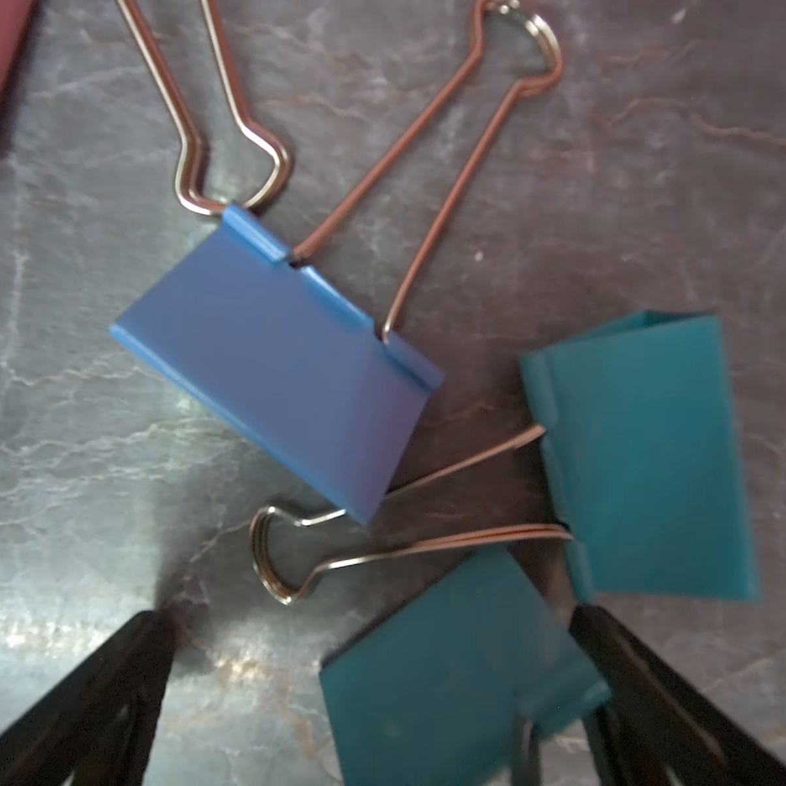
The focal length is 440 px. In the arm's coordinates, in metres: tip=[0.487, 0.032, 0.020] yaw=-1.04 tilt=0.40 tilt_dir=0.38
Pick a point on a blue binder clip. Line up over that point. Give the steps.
Blue binder clip: pixel (627, 388)
Spot straight below the gripper: (365, 629)
Gap right in the picture ≈ 0.046 m
Gap up in the picture ≈ 0.052 m
Picture right, in the arm's axes = (cos(yaw), sin(yaw)) = (cos(-1.04), sin(-1.04)) = (0.506, -0.862)
Picture up, in the arm's axes = (-sin(yaw), cos(yaw)) = (0.862, 0.506)
Move = gap right × picture right + gap up × picture up = 0.046 × (0.506, -0.862) + 0.052 × (0.862, 0.506) = (0.068, -0.013) m
New position = tip + move = (0.487, 0.032) + (0.068, -0.013) = (0.555, 0.019) m
Distance to move = √(0.068² + (-0.013)²) = 0.069 m
Lined up before moving (within 0.02 m)? 0.069 ≥ 0.02, so no
